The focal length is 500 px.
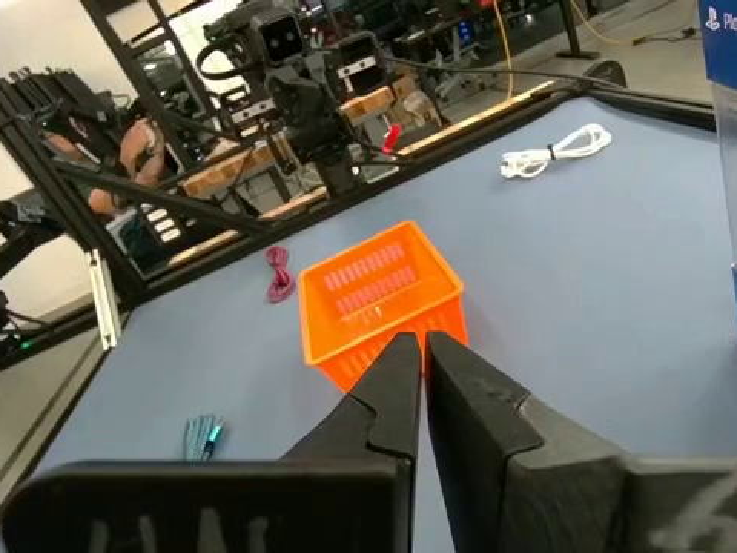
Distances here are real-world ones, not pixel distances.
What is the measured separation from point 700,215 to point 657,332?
0.430 feet

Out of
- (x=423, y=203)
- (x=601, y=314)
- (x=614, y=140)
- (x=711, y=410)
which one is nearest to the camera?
(x=711, y=410)

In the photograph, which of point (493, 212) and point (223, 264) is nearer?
point (493, 212)

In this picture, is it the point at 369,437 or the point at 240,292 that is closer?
the point at 369,437

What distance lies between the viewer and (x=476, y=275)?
16.81 inches

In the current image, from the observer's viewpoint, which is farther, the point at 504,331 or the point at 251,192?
the point at 251,192

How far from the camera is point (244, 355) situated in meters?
0.48

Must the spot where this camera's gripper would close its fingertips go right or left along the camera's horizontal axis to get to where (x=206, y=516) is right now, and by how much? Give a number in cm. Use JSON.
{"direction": "left", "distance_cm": 2.5}

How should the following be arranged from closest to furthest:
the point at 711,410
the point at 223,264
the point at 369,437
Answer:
the point at 369,437 → the point at 711,410 → the point at 223,264

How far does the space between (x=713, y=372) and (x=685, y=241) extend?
12.7 centimetres

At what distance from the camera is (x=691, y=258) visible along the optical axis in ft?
1.07

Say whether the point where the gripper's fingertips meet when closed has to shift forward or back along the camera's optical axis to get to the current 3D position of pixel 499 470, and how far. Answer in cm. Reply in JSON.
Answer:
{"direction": "back", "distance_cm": 4.9}

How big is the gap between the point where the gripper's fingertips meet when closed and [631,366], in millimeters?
219

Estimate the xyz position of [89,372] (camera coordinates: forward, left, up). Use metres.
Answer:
(0.622, 0.342, -0.118)

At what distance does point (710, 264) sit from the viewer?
316 mm

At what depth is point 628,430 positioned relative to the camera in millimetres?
247

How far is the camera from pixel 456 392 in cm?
7.7

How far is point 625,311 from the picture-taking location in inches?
12.40

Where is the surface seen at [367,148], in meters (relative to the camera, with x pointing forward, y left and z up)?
(0.722, 0.000, 0.186)

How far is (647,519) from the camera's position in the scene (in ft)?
0.11

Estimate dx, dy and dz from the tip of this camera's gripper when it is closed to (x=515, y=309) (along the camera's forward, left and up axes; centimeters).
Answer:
(25.7, -9.5, -0.7)

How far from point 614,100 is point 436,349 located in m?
0.63

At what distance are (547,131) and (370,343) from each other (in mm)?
452

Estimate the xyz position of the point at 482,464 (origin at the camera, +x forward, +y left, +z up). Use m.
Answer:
(0.066, -0.015, -0.025)

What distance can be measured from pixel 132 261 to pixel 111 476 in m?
0.79

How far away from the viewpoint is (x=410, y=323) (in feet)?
1.02

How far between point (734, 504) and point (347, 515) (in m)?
0.03
